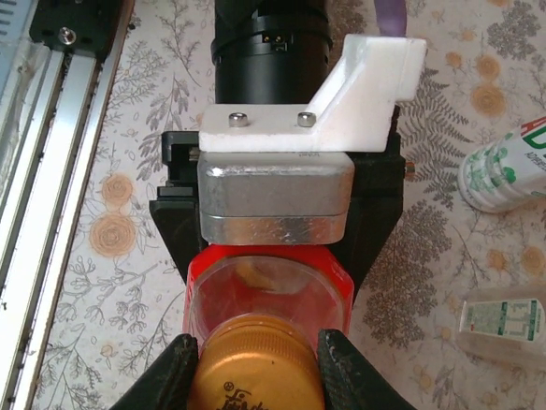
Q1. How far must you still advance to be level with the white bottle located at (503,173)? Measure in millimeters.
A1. 224

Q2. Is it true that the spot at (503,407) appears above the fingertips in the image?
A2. no

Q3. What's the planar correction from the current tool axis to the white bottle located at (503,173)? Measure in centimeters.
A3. right: 21.4 and down: 2.5

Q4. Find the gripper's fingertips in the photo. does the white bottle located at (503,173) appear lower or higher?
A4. higher

